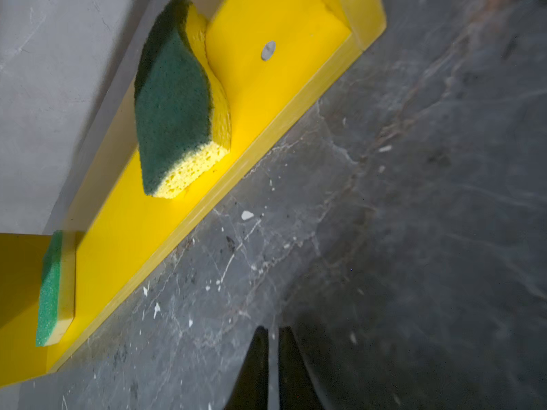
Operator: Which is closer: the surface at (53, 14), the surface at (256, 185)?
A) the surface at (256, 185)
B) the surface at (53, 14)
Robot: A
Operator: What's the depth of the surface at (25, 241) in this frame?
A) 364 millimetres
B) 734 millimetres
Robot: A
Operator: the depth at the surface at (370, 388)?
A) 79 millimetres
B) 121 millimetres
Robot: A
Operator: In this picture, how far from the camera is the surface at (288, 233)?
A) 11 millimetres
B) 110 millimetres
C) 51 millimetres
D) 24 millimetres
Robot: B
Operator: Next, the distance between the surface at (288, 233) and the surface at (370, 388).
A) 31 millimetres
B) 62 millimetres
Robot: B
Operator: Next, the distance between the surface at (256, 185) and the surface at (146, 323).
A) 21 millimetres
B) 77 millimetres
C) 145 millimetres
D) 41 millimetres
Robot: C
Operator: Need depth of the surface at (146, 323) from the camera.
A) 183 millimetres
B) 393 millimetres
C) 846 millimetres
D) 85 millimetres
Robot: A
